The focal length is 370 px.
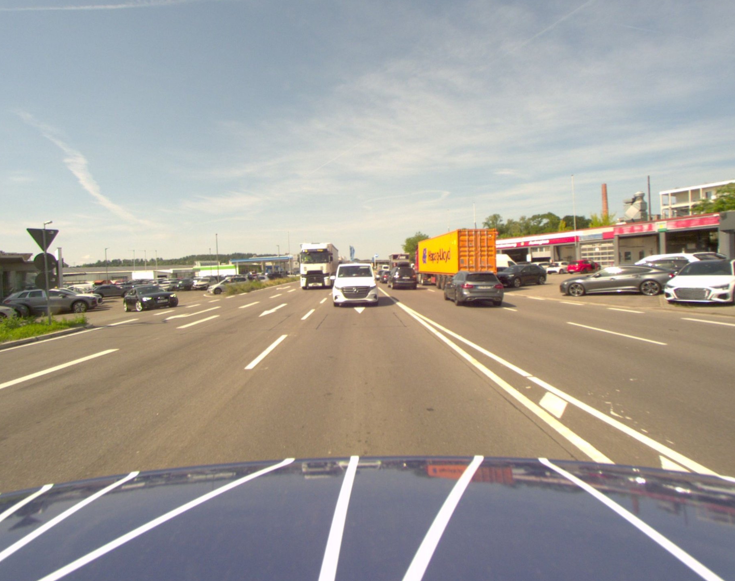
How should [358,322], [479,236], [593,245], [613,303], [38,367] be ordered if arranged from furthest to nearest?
[593,245]
[479,236]
[613,303]
[358,322]
[38,367]

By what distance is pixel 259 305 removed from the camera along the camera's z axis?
1887 centimetres

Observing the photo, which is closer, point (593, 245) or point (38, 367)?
point (38, 367)

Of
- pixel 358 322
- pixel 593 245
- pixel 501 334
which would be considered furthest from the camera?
pixel 593 245

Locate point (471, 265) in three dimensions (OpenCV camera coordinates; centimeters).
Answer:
(612, -155, 2203)

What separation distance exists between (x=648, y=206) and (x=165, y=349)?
62250mm

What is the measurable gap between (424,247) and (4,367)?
92.9 ft

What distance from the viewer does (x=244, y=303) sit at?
20.3m

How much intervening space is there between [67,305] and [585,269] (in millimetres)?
47244

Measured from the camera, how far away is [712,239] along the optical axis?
4921 centimetres

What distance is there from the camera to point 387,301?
1841cm

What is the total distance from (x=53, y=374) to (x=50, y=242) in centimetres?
738

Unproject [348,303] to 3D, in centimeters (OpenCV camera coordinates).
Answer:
(-82, 48, 1500)

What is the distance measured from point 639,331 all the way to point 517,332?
3.07 metres

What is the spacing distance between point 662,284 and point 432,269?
15.6 metres

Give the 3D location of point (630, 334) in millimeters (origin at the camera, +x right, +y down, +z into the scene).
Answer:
(6517, 1060, 9447)

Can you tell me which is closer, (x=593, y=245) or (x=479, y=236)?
(x=479, y=236)

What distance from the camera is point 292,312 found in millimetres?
14893

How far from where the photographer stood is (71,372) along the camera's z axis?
22.2 feet

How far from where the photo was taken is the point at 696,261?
19062 mm

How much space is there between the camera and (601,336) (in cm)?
907

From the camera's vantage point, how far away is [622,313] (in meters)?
13.5
